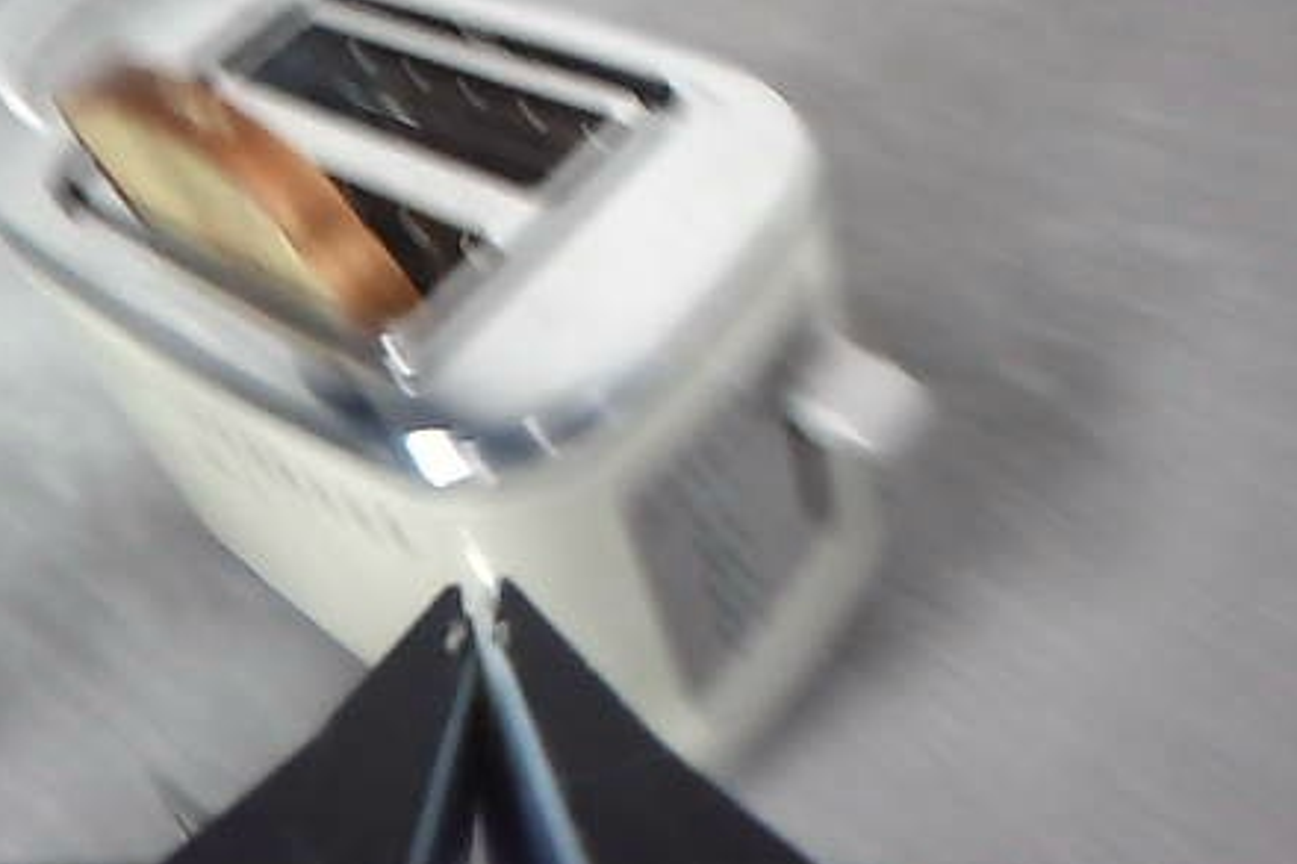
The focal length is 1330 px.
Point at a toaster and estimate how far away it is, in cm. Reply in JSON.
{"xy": [623, 411], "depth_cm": 29.2}
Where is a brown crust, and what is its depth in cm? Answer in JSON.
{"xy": [355, 269], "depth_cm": 33.6}
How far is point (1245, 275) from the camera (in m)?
0.48
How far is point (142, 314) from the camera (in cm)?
35.8
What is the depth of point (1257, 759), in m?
0.37
